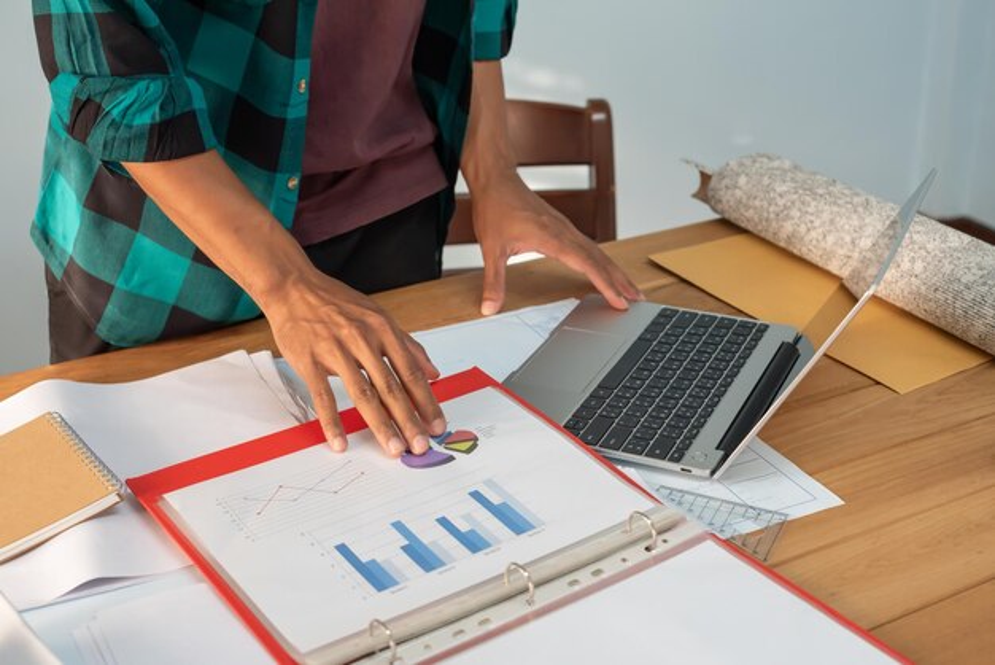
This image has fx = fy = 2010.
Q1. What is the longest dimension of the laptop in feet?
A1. It measures roughly 1.1 ft.

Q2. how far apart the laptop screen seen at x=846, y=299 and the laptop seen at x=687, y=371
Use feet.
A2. Close to 0.4 ft.

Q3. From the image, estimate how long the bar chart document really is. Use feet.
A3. I'd say 0.9 ft.

